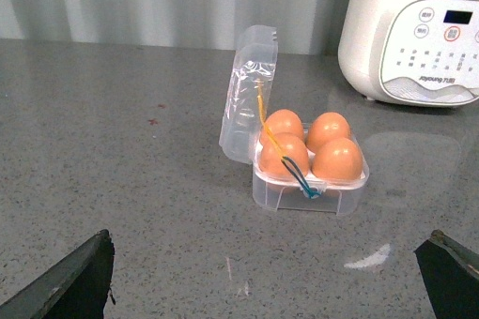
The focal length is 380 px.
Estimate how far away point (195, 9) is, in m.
0.717
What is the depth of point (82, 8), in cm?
72.0
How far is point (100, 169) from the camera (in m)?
0.370
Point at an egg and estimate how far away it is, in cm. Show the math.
Location: (330, 127)
Edges: (307, 139), (346, 121)
Span in the image = sqrt((346 - 307)^2 + (139 - 121)^2) = 43 px
Physical span ≈ 4.0 cm
Distance = focal length * physical span / span in the image = 380 * 4.0 / 43 = 35.3 cm
